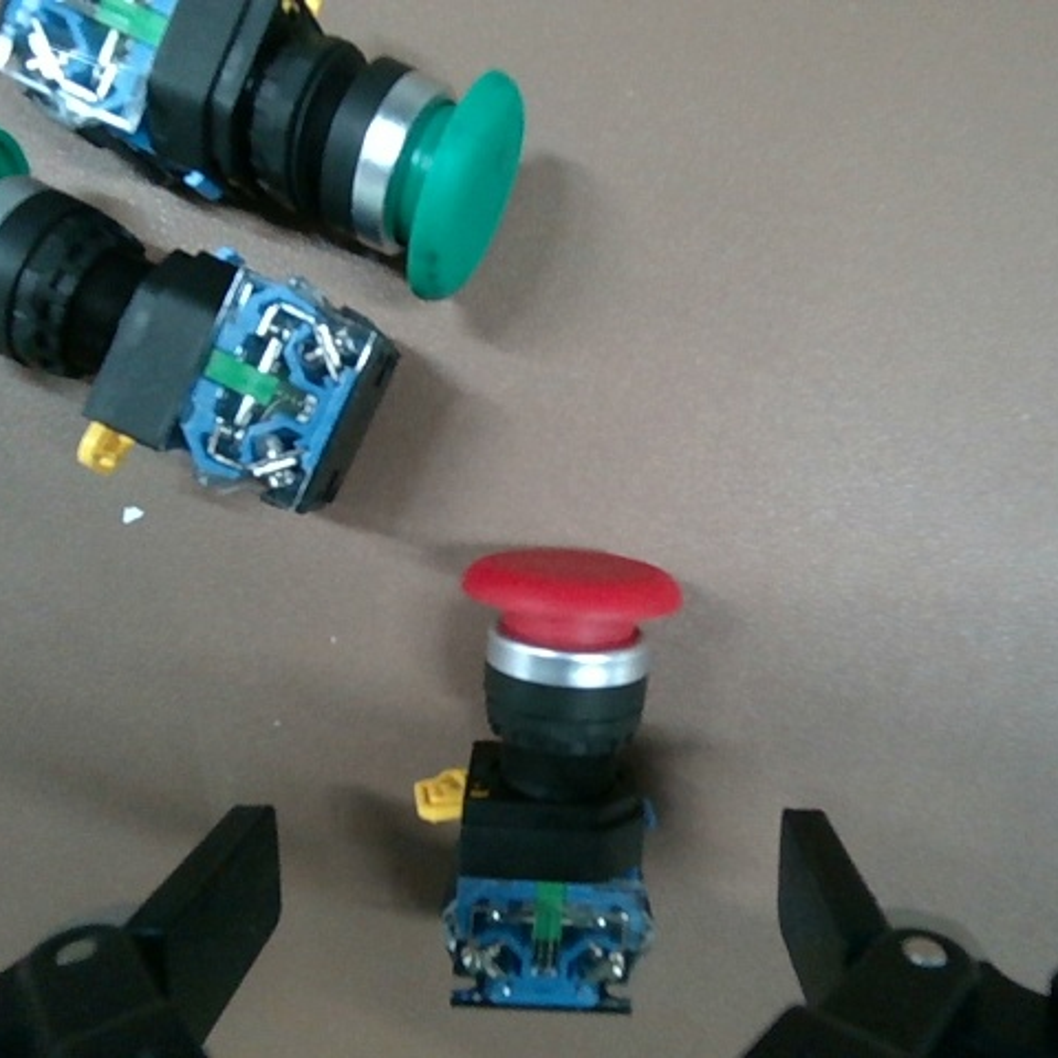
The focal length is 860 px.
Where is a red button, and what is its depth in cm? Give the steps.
Pixel: (560, 600)
Edge pixels: (479, 600), (682, 600)
Span in the image = 682 − 479 = 203 px
Real span ≈ 3.5 cm
Depth = focal length × real span / span in the image = 860 × 3.5 / 203 = 14.8 cm
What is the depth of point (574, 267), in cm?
16.2
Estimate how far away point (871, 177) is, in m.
0.165
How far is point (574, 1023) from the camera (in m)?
0.176
